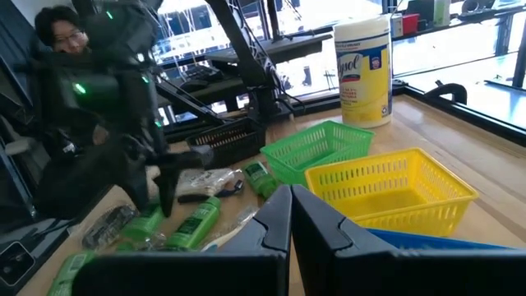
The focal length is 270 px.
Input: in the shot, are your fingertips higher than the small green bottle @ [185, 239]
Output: yes
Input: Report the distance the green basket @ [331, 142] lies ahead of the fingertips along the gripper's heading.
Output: ~375 mm
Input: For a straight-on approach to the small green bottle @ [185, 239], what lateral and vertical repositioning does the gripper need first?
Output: 114 mm to the left, then 167 mm down
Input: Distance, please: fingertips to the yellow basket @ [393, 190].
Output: ~292 mm
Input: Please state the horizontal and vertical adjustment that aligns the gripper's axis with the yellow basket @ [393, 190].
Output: 155 mm to the right, then 121 mm down
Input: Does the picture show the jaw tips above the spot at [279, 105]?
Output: no
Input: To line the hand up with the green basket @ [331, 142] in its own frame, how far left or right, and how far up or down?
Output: 107 mm to the right, then 110 mm down
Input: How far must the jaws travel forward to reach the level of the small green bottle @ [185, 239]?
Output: ~173 mm
